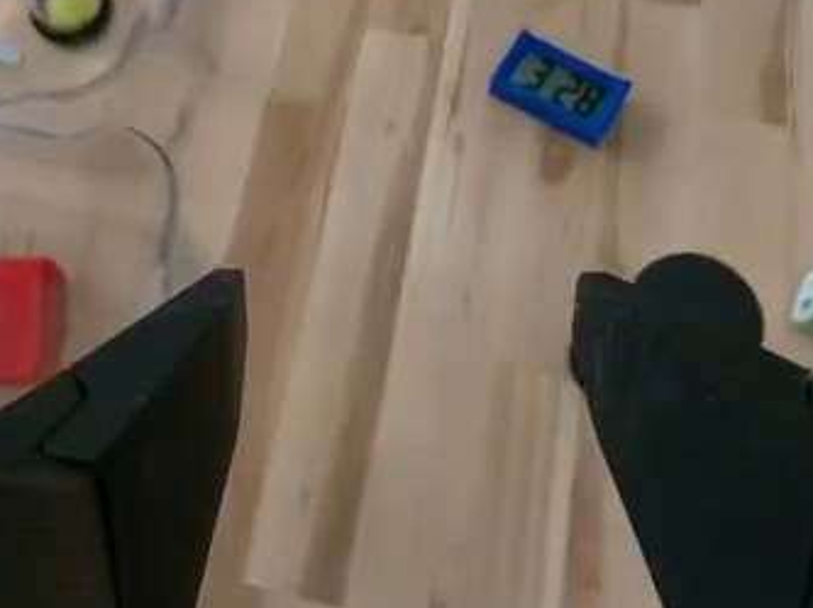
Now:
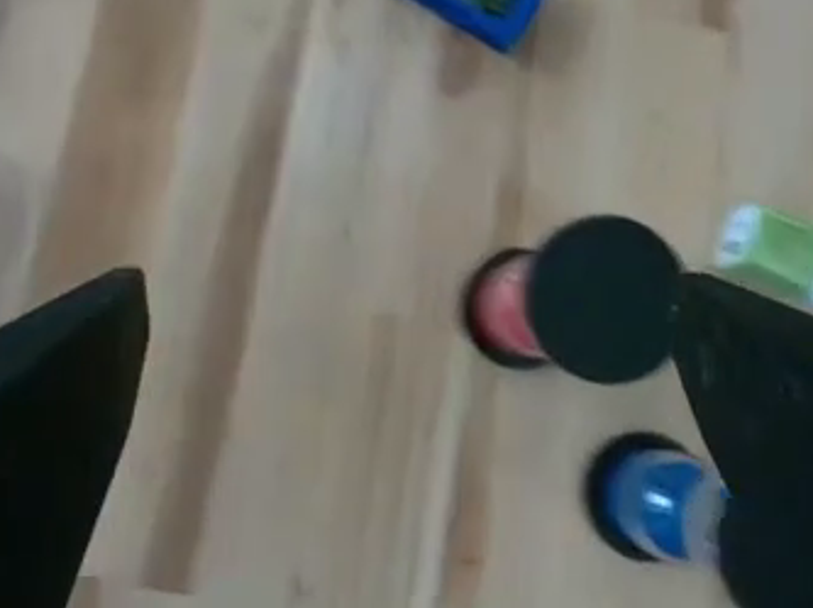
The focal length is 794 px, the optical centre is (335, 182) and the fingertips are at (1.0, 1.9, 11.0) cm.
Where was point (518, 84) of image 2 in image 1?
[607, 172]
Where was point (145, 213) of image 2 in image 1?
[301, 276]
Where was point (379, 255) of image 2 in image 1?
[496, 312]
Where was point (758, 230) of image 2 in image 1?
out of view
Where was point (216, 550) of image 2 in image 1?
[362, 569]
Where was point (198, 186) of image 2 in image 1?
[344, 256]
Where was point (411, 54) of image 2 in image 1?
[515, 150]
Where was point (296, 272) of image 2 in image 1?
[427, 326]
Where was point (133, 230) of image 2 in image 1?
[292, 289]
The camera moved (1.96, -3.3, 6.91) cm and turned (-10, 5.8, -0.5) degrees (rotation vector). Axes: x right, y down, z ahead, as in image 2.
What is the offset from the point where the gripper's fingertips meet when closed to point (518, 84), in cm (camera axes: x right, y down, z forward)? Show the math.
Match in image 1: (607, 172)
Lens distortion: small
With the camera's turn undone = (607, 172) rotated by (10, -5.8, 0.5) degrees = (524, 36)
Disparity in y = 36 − 84 = -48 px
Pixels from centre = 36 − 182 = -146 px
Depth = (focal length × move down − pixels from centre × move ahead) / disparity = (794 × (-3.3) − (-146) × 6.91) / (-48) = (-2620.2 − (-1008.86)) / (-48) = -1611.34 / (-48) = 33.6 cm
Right of the camera = (x − centre x) × depth / focal length = (518 − 335) × 33.6 / 794 = 7.7 cm
Down from the camera = (y − centre y) × depth / focal length = (84 − 182) × 33.6 / 794 = -4.1 cm
Offset = (right, down, depth) − fingertips = (7.7, -4.1, 33.6) − (1.0, 1.9, 11.0) = (6.7, -6.0, 22.6) cm
Would the fingertips close on that exact spot? no
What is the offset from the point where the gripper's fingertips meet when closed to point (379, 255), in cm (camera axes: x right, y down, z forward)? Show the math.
Match in image 1: (496, 312)
Lens distortion: small
With the camera's turn undone = (496, 312) rotated by (10, -5.8, 0.5) degrees = (411, 172)
Disparity in y = 172 − 255 = -83 px
Pixels from centre = 172 − 182 = -10 px
Depth = (focal length × move down − pixels from centre × move ahead) / disparity = (794 × (-3.3) − (-10) × 6.91) / (-83) = (-2620.2 − (-69.1)) / (-83) = -2551.1 / (-83) = 30.7 cm
Right of the camera = (x − centre x) × depth / focal length = (379 − 335) × 30.7 / 794 = 1.7 cm
Down from the camera = (y − centre y) × depth / focal length = (255 − 182) × 30.7 / 794 = 2.8 cm
Offset = (right, down, depth) − fingertips = (1.7, 2.8, 30.7) − (1.0, 1.9, 11.0) = (0.7, 0.9, 19.7) cm
Would the fingertips close on that exact spot? no
